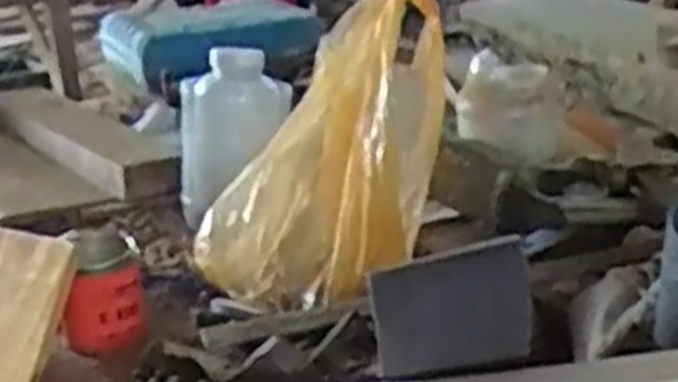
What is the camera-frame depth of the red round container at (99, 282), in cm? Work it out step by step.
Opposite edges: (98, 226), (106, 353)
Actual span parallel to the image plane ≈ 11.1 cm
Span in pixels = √((106 - 98)² + (353 - 226)²) = 127 px
Focal length ≈ 1100 px
Depth = focal length × actual span / span in pixels = 1100 × 11.1 / 127 = 96.1 cm
